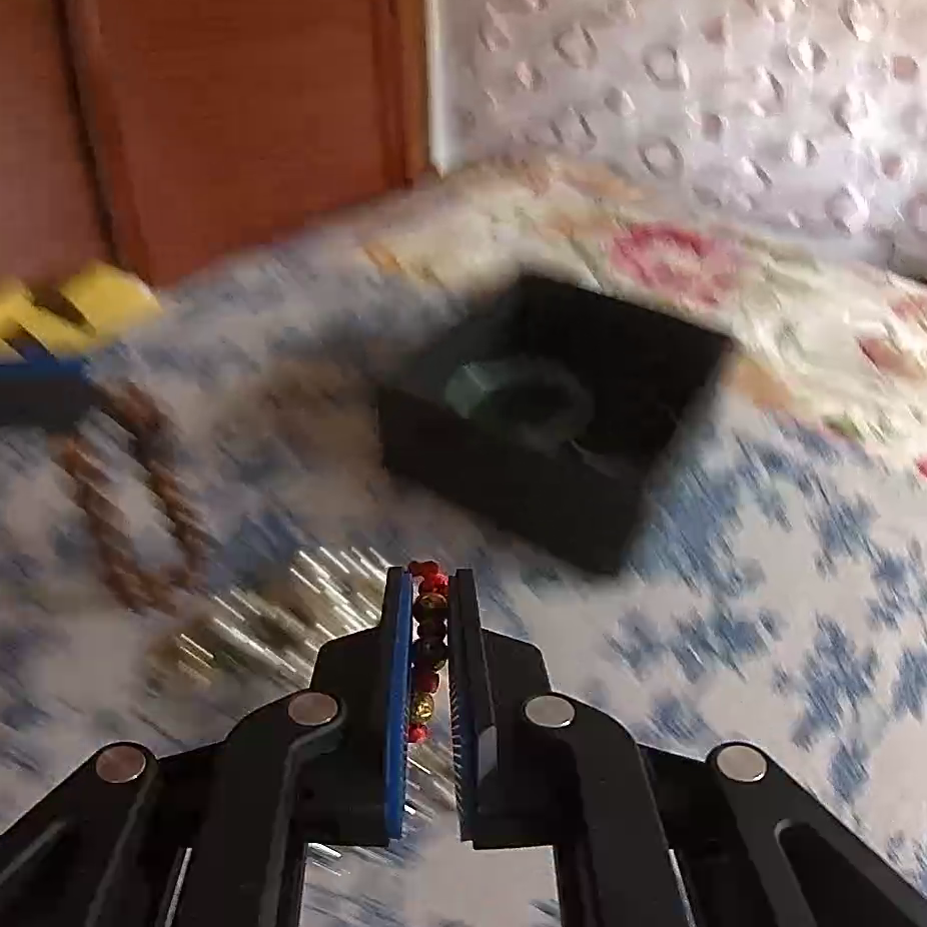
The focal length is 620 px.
I need to know which is nearer the camera, the black box at (546, 414) or the blue floral bedspread at (913, 654). It's the blue floral bedspread.
how wide is the black box at (546, 414), more than 0.07 m? yes
